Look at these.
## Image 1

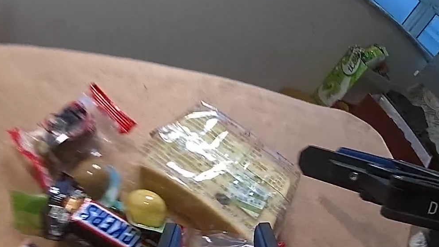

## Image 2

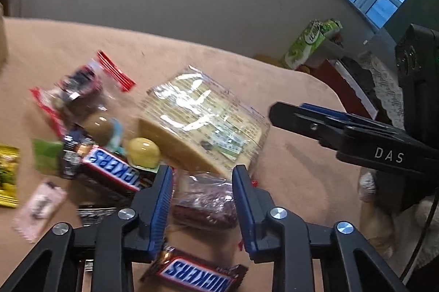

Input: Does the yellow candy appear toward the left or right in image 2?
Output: Left.
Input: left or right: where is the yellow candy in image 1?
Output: Left.
